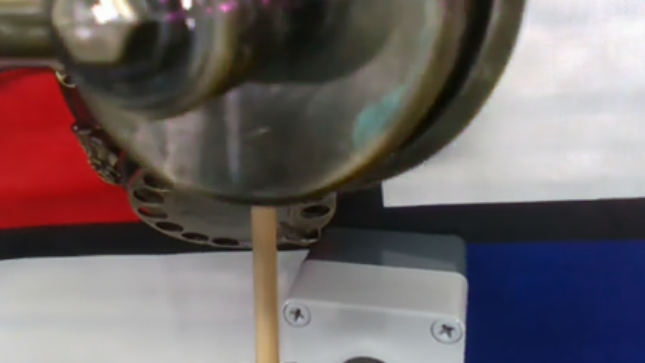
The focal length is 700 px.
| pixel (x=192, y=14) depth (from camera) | 2 inches |
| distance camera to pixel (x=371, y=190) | 14 inches |
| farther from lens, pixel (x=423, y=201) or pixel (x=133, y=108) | pixel (x=423, y=201) |
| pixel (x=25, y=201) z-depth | 16 inches |
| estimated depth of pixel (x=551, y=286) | 14 inches |
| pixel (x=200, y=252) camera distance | 15 inches |
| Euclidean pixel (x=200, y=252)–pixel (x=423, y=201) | 5 inches |
